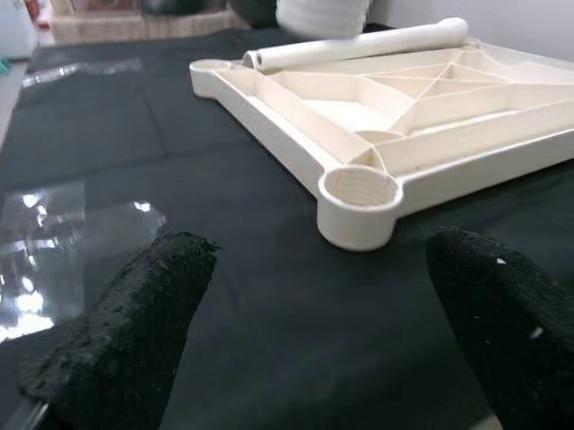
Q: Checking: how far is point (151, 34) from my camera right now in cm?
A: Around 102.4 cm
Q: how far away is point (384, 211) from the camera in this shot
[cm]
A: Around 22.3 cm
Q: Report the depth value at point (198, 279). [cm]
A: Around 9.3 cm
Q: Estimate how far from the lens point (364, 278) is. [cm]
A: Around 23.1 cm
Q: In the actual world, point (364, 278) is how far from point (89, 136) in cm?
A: Around 33.3 cm
